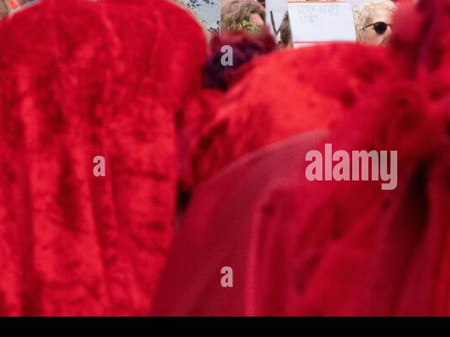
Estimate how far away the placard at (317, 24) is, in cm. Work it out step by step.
Endpoints: (288, 24), (354, 24)
Actual size ≈ 27.8 cm
Apparent size = 354 − 288 = 66 px
Focal length ≈ 2270 px
Depth = focal length × actual size ÷ apparent size = 2270 × 27.8 ÷ 66 = 956.2 cm
